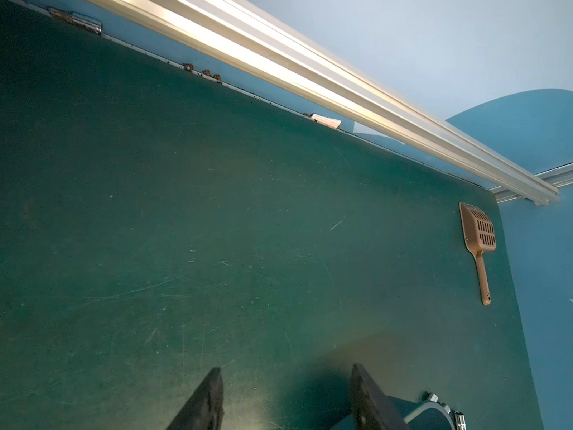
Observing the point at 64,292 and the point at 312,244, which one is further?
the point at 312,244

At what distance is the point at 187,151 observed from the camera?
0.230 m

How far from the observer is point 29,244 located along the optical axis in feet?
0.531

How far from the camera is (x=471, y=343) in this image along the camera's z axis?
40.7cm

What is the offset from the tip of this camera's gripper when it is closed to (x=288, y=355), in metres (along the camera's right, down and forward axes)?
(0.001, 0.078, 0.142)

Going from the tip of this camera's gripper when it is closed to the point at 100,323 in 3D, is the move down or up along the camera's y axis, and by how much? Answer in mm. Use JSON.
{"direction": "down", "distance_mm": 19}

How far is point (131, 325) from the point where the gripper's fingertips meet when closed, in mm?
147

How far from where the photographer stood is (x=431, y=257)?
39.5 cm

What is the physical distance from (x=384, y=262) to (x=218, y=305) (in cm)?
23.3

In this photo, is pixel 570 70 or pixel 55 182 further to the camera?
pixel 570 70

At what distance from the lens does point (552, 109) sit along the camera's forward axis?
36.2 centimetres

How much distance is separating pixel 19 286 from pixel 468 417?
0.564 meters

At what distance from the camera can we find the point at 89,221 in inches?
7.14

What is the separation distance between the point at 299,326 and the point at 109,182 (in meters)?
0.211

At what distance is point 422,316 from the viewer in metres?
0.354

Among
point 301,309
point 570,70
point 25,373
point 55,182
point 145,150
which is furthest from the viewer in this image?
point 570,70

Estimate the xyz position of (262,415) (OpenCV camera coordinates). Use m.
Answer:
(-0.022, 0.168, 0.211)

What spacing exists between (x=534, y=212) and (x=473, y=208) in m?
0.230

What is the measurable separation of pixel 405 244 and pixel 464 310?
18.1 centimetres

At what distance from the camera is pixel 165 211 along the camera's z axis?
0.685 feet

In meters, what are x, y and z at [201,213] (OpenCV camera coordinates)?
(-0.079, -0.001, 0.224)

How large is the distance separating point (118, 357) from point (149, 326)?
0.083 ft

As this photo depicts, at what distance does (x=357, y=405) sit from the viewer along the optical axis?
0.079m

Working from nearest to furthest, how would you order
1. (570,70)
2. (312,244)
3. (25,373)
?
1. (25,373)
2. (312,244)
3. (570,70)

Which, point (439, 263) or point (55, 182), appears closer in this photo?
point (55, 182)

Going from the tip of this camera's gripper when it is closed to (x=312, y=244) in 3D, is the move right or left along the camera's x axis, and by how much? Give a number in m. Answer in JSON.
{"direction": "right", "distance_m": 0.029}

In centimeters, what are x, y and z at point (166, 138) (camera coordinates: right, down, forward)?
(-11.0, -6.5, 22.4)
